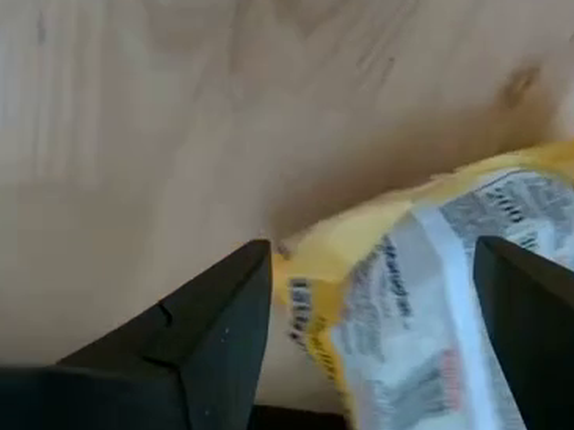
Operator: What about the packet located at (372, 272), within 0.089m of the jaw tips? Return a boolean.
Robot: true
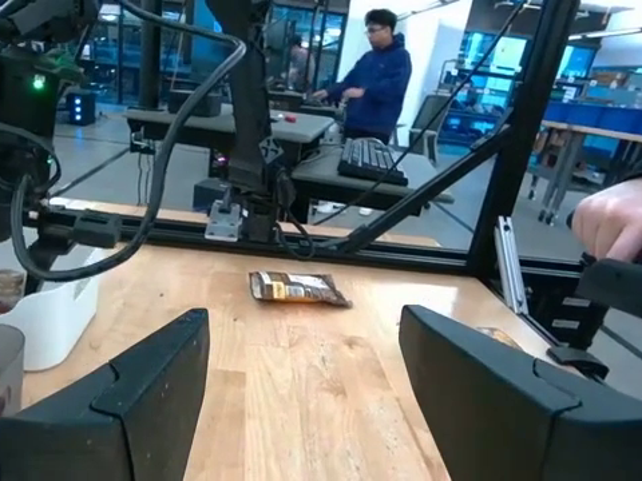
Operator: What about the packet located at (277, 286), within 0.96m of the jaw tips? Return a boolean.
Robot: true
